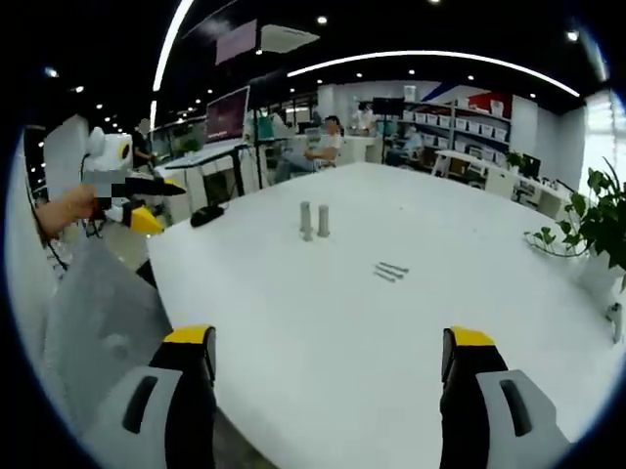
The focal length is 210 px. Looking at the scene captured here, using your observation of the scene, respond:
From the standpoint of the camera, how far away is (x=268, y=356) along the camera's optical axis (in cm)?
20.4

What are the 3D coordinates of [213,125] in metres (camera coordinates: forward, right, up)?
(0.763, -0.509, 0.529)

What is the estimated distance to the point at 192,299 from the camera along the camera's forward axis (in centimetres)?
27.3

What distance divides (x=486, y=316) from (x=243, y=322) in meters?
0.352

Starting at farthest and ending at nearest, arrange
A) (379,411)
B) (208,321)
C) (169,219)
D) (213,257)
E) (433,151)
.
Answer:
(433,151)
(169,219)
(213,257)
(208,321)
(379,411)

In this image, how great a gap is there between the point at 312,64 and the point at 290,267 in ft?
17.626

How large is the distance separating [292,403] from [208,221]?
505 millimetres

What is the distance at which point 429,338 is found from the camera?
21.3cm

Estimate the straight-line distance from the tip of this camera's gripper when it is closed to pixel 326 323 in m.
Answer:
0.130

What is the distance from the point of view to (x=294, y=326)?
243mm

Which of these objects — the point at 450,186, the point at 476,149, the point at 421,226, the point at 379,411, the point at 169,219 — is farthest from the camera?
the point at 476,149

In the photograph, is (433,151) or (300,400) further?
(433,151)

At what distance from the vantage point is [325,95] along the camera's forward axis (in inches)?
203.47

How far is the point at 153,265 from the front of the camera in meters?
0.342

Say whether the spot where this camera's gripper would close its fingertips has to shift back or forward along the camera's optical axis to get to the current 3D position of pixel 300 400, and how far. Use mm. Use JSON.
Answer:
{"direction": "forward", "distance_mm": 34}

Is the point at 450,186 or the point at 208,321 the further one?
the point at 450,186

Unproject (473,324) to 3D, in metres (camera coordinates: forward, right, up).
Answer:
(0.216, 0.213, -0.121)

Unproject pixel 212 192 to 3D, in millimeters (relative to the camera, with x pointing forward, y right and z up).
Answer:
(2267, -1363, 569)

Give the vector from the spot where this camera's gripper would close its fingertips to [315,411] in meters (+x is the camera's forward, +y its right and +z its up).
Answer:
(0.023, -0.011, -0.105)

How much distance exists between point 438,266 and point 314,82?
675.9 centimetres

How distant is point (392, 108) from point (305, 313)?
4.148 metres

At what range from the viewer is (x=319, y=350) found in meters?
0.214

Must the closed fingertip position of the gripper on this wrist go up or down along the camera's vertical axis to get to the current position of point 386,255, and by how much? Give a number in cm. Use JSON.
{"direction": "up", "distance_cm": 3.1}

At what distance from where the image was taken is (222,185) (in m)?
2.273

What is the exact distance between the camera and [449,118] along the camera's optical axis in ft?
11.859

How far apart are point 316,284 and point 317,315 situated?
59 mm

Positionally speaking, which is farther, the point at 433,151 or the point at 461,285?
the point at 433,151
